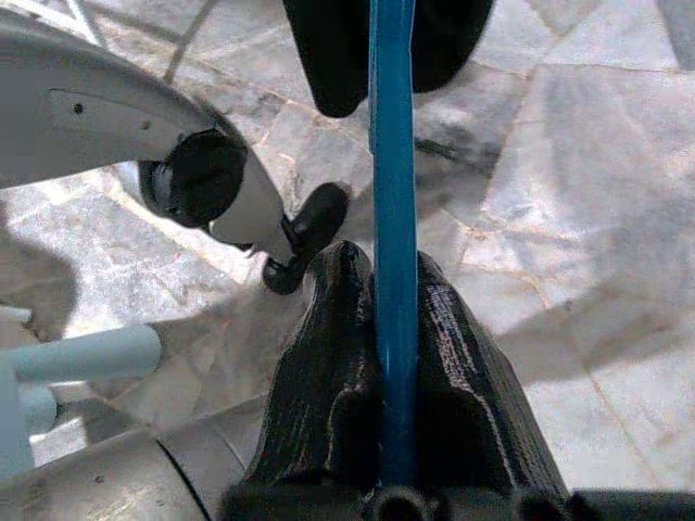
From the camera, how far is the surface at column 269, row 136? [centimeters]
72.9 cm
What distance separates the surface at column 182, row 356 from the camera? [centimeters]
71.2 cm
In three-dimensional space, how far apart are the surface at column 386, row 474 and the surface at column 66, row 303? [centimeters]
90.9 cm
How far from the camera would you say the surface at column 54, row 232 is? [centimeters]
83.9 cm
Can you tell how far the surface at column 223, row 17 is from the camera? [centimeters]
79.5 cm
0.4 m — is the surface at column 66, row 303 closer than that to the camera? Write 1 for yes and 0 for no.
0
